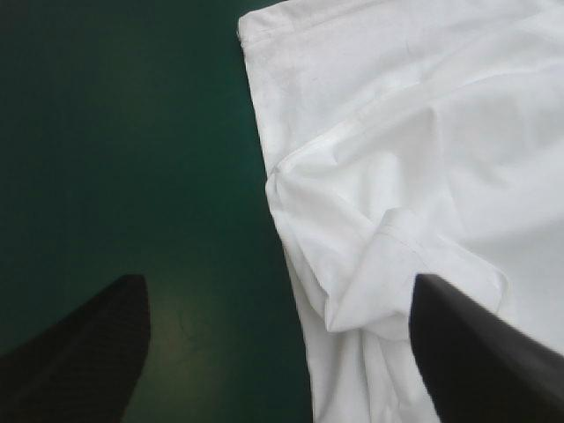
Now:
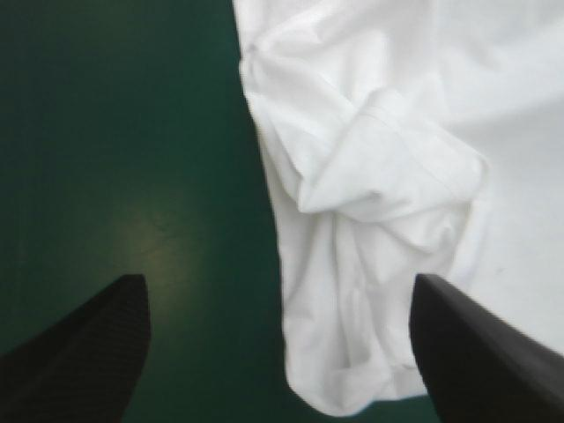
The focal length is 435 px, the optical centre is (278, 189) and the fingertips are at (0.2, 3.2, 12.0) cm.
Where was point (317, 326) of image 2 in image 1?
out of view
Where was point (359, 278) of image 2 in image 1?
[390, 397]
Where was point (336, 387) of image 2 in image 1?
out of view
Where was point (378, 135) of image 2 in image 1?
[397, 254]
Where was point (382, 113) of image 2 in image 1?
[398, 232]
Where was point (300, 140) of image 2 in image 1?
[324, 257]
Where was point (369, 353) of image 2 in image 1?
out of view
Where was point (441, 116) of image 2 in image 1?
[456, 233]
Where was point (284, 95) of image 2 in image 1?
[306, 214]
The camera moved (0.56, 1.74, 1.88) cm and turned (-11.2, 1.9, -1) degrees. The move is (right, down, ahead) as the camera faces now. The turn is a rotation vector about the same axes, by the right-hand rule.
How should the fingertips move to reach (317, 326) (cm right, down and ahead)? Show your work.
Same point in image 1: out of view, so can't triangulate
Depth ≈ 26.7 cm
Right of the camera = (x - centre x) × depth / focal length = (317 - 278) × 26.7 / 435 = 2.4 cm
Down from the camera = (y - centre y) × depth / focal length = (326 - 189) × 26.7 / 435 = 8.4 cm
Offset = (right, down, depth) - fingertips = (2.4, 8.4, 26.7) - (0.2, 3.2, 12.0) = (2.2, 5.2, 14.7) cm
If I closed now, would that point be between the fingertips? no
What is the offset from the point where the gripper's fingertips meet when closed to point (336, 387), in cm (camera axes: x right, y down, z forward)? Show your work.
Same point in image 1: out of view, so can't triangulate
Depth ≈ 25.8 cm
Right of the camera = (x - centre x) × depth / focal length = (336 - 278) × 25.8 / 435 = 3.4 cm
Down from the camera = (y - centre y) × depth / focal length = (387 - 189) × 25.8 / 435 = 11.7 cm
Offset = (right, down, depth) - fingertips = (3.4, 11.7, 25.8) - (0.2, 3.2, 12.0) = (3.2, 8.5, 13.8) cm
If I closed now, would that point be between the fingertips? no
